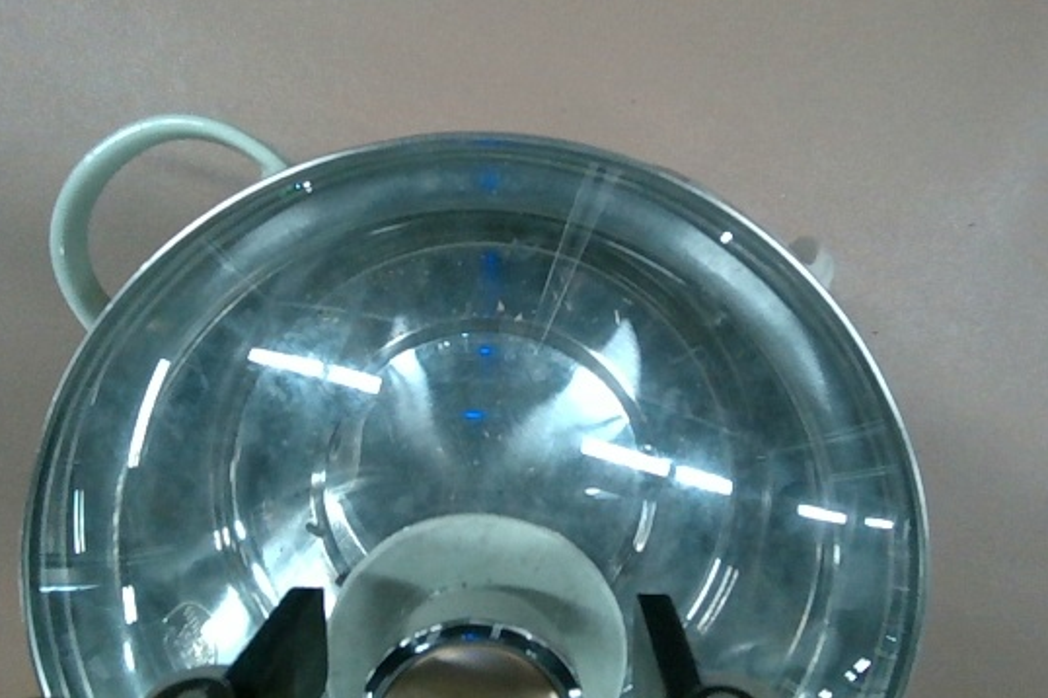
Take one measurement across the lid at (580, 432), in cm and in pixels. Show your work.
Physical size ≈ 21.9 cm
Edges: (50, 424), (905, 438)
Size in pixels = √((905 − 50)² + (438 − 424)²) = 855 px
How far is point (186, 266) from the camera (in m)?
0.190
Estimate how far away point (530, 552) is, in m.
0.167
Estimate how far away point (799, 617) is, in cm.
21.8
